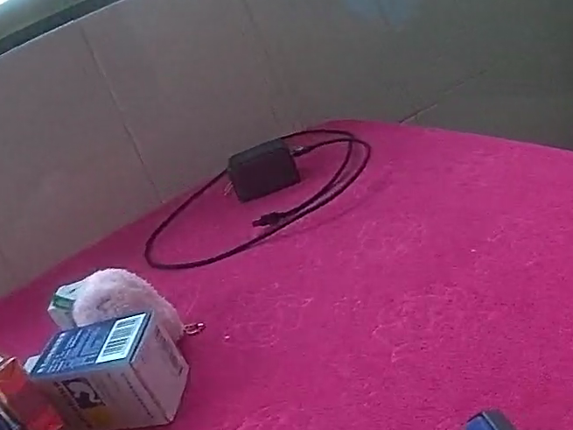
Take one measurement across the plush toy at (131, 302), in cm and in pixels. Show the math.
Physical span ≈ 6.9 cm
Edge pixels: (75, 293), (176, 310)
Span in the image = √((176 - 75)² + (310 - 293)²) = 102 px
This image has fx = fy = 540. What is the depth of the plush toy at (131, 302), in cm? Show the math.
Depth = focal length · physical span / span in the image = 540 · 6.9 / 102 = 36.5 cm
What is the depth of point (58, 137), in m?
0.590
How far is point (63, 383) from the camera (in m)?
0.308
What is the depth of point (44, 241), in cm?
61.5
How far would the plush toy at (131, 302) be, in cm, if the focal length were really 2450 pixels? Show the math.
Depth = focal length · physical span / span in the image = 2450 · 6.9 / 102 = 165.7 cm
